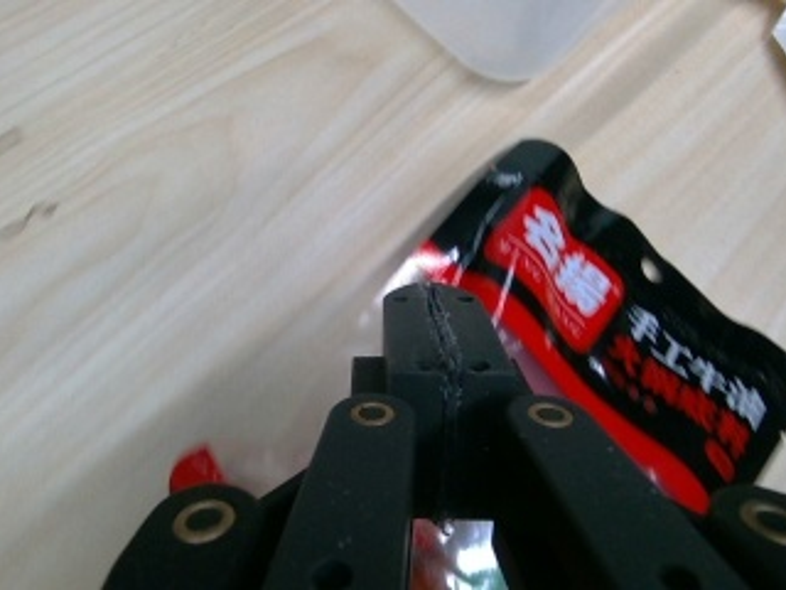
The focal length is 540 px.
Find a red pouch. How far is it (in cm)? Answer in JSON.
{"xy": [688, 387], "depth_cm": 15.8}
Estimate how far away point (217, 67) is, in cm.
17.4
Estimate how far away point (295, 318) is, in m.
0.153
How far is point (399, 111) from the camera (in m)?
0.178
